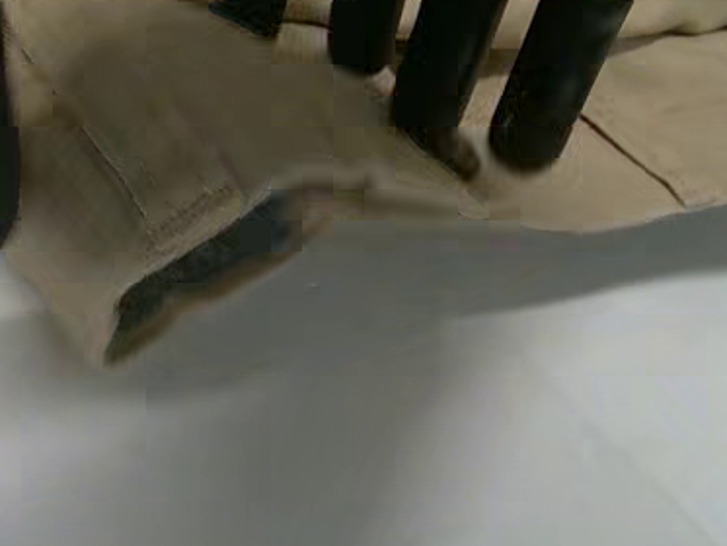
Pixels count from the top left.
Out of the surface at (x=12, y=527) and the surface at (x=328, y=429), which is closer in? surface at (x=12, y=527)
Tell me the depth offset from the surface at (x=238, y=431) to the surface at (x=605, y=258). (Unit: cm) Just the number. 9.4
Order the surface at (x=589, y=303) and the surface at (x=217, y=445) by distance to the camera: which is closest? surface at (x=217, y=445)
Let me check the distance from the surface at (x=12, y=527) to the surface at (x=6, y=385). (Unit: cm) Just the number. 4.9
